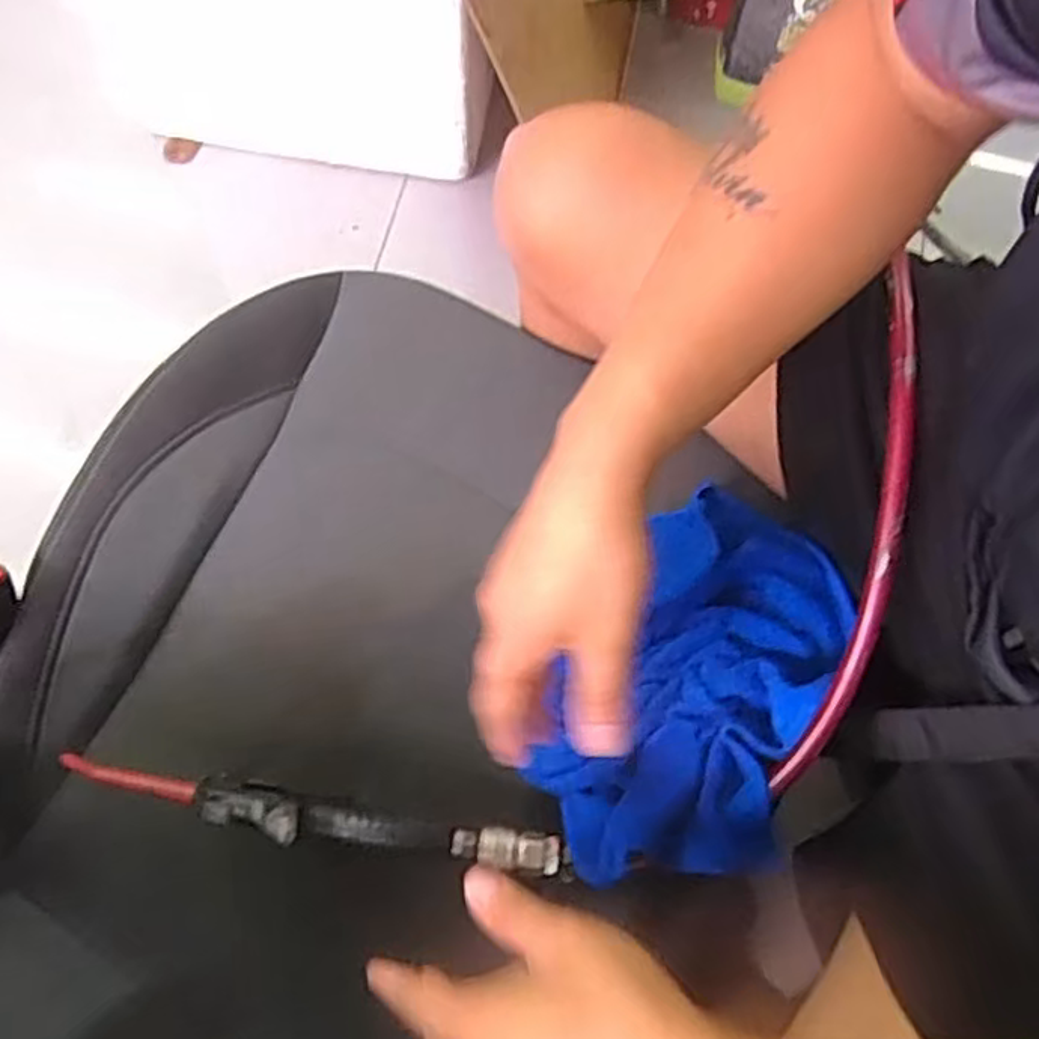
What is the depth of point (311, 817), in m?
0.51
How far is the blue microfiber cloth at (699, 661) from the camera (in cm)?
53.7
